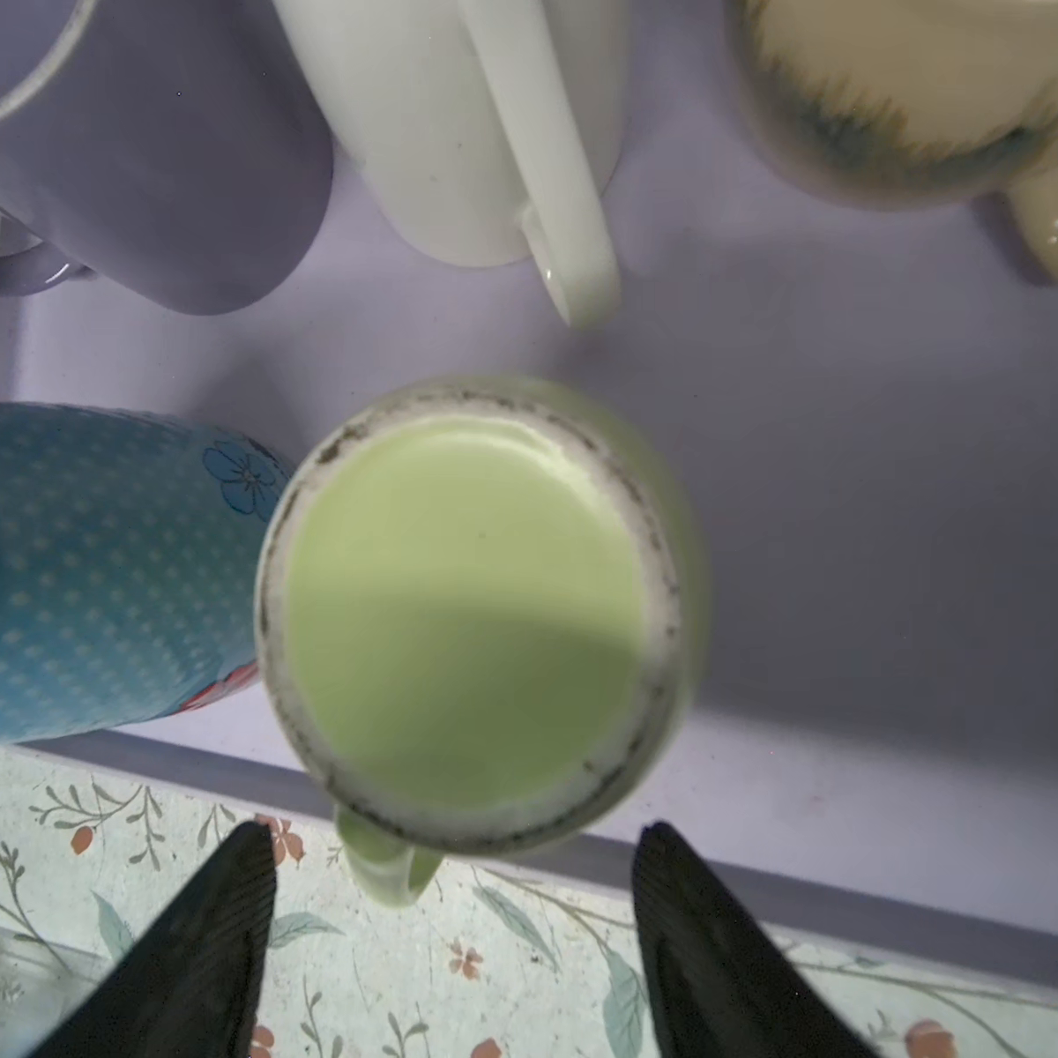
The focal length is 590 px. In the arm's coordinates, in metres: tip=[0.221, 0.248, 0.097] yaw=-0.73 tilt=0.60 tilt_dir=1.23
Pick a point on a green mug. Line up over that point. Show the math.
Green mug: at (482, 575)
Where the gripper would land: (522, 721)
Gap right in the image ≈ 0.010 m, ignoring height (the point only appears left of the landing spot because of the viewpoint)
Gap up in the image ≈ 0.041 m
Image right, in the arm's axes = (cos(yaw), sin(yaw)) = (cos(-0.73), sin(-0.73)) = (0.745, -0.667)
Image up, in the arm's axes = (-sin(yaw), cos(yaw)) = (0.667, 0.745)
Move = gap right · image right + gap up · image up = 0.010 · (0.745, -0.667) + 0.041 · (0.667, 0.745) = (0.035, 0.024) m
Goal = tip + move = (0.221, 0.248) + (0.035, 0.024) = (0.256, 0.272) m
Distance to move = √(0.035² + 0.024²) = 0.042 m
Lined up already (within 0.02 m)? 0.042 ≥ 0.02, so no
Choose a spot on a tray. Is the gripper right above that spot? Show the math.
Tray: at (994, 765)
Where the gripper would land: (522, 721)
Gap right in the image ≈ 0.119 m
Gap up in the image ≈ -0.004 m
Image right, in the arm's axes = (cos(yaw), sin(yaw)) = (cos(-0.73), sin(-0.73)) = (0.745, -0.667)
Image up, in the arm's axes = (-sin(yaw), cos(yaw)) = (0.667, 0.745)
Move = gap right · image right + gap up · image up = 0.119 · (0.745, -0.667) + (-0.004) · (0.667, 0.745) = (0.086, -0.082) m
Goal = tip + move = (0.221, 0.248) + (0.086, -0.082) = (0.307, 0.166) m
Distance to move = √(0.086² + (-0.082)²) = 0.119 m
Lined up (within 0.02 m)? 0.119 ≥ 0.02, so no
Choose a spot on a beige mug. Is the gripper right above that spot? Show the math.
Beige mug: at (905, 100)
Where the gripper would land: (522, 721)
Gap right in the image ≈ 0.083 m
Gap up in the image ≈ 0.124 m
Image right, in the arm's axes = (cos(yaw), sin(yaw)) = (cos(-0.73), sin(-0.73)) = (0.745, -0.667)
Image up, in the arm's axes = (-sin(yaw), cos(yaw)) = (0.667, 0.745)
Move = gap right · image right + gap up · image up = 0.083 · (0.745, -0.667) + 0.124 · (0.667, 0.745) = (0.145, 0.037) m
Goal = tip + move = (0.221, 0.248) + (0.145, 0.037) = (0.366, 0.285) m
Distance to move = √(0.145² + 0.037²) = 0.150 m
Lined up (within 0.02 m)? 0.150 ≥ 0.02, so no
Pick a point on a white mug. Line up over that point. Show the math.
White mug: at (471, 97)
Where the gripper would land: (522, 721)
Gap right in the image ≈ 0.003 m
Gap up in the image ≈ 0.127 m
Image right, in the arm's axes = (cos(yaw), sin(yaw)) = (cos(-0.73), sin(-0.73)) = (0.745, -0.667)
Image up, in the arm's axes = (-sin(yaw), cos(yaw)) = (0.667, 0.745)
Move = gap right · image right + gap up · image up = 0.003 · (0.745, -0.667) + 0.127 · (0.667, 0.745) = (0.087, 0.093) m
Goal = tip + move = (0.221, 0.248) + (0.087, 0.093) = (0.308, 0.341) m
Distance to move = √(0.087² + 0.093²) = 0.127 m
Lined up already (within 0.02 m)? 0.127 ≥ 0.02, so no
